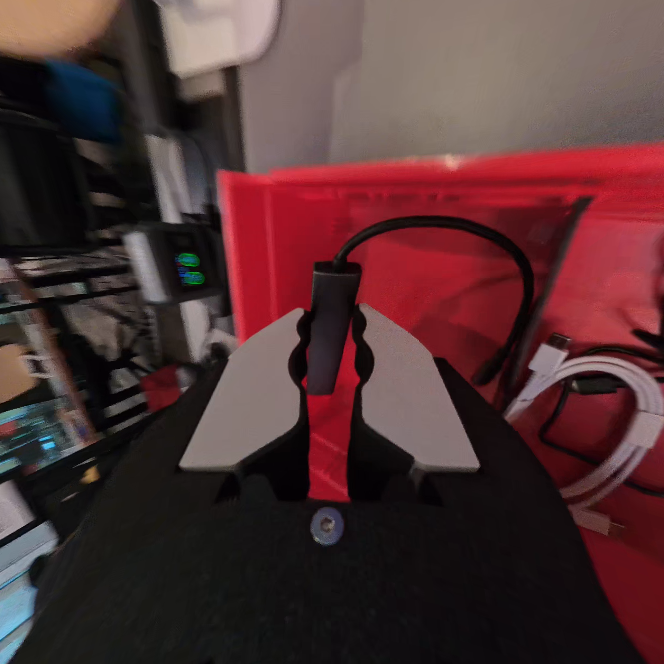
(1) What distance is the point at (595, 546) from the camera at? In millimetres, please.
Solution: about 173 millimetres
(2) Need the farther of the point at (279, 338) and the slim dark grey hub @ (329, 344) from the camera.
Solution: the slim dark grey hub @ (329, 344)
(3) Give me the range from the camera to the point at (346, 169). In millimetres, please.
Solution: about 98 millimetres
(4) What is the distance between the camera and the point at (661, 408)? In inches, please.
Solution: about 5.4 inches
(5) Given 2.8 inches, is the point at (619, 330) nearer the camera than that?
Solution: no
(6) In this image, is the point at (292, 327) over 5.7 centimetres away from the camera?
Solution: yes
